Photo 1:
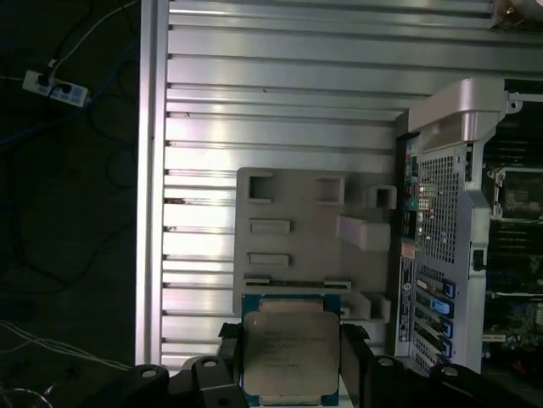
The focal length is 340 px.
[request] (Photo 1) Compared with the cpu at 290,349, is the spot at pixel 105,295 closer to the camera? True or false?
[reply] False.
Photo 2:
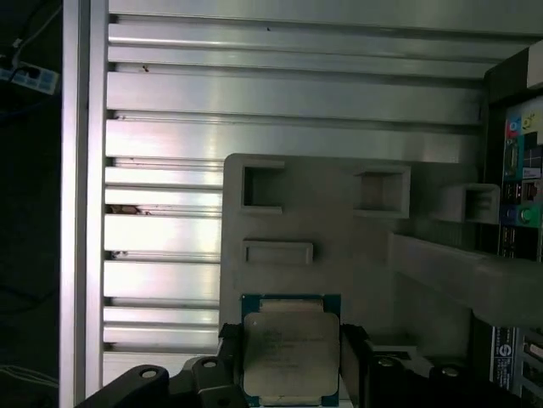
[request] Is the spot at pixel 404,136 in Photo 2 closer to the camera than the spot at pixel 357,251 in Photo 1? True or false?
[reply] True.
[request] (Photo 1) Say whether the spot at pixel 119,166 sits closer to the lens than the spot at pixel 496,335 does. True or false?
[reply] False.
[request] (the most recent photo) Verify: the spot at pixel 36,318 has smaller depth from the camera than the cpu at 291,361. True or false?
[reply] False.
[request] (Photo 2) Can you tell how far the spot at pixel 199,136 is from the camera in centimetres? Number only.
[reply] 28.2
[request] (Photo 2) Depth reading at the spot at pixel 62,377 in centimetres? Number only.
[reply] 28.3
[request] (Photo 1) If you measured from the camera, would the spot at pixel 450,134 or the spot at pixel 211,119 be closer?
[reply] spot at pixel 450,134
